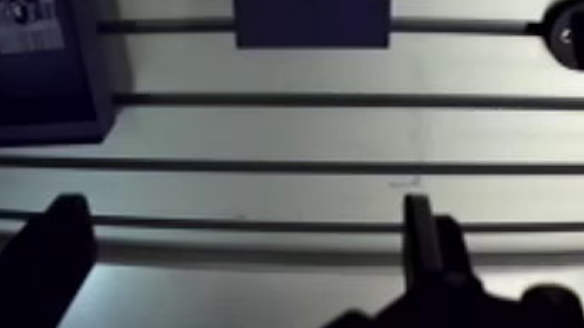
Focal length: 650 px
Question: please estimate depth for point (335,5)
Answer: Around 29.7cm.

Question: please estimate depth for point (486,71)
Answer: Around 38.0cm.

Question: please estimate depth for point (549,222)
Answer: Around 43.7cm.

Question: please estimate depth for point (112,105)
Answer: Around 40.8cm.

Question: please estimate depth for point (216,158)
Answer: Around 43.3cm.

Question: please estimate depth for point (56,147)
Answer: Around 44.2cm.

